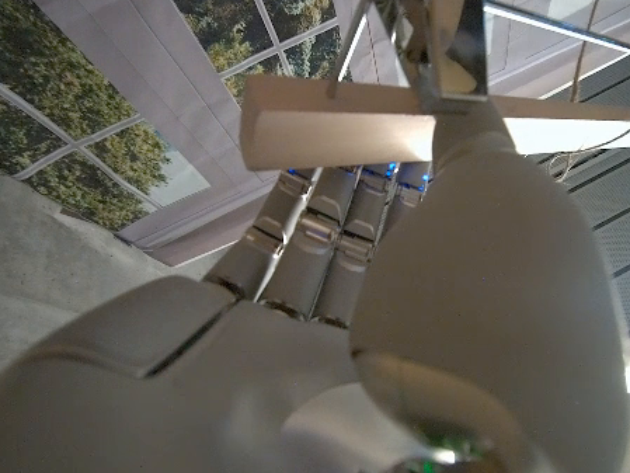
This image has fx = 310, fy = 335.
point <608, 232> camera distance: 115.7 cm
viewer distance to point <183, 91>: 62.1 cm
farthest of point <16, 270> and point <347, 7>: point <16, 270>
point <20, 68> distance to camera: 54.7 cm
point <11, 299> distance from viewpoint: 65.0 cm
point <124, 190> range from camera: 74.3 cm
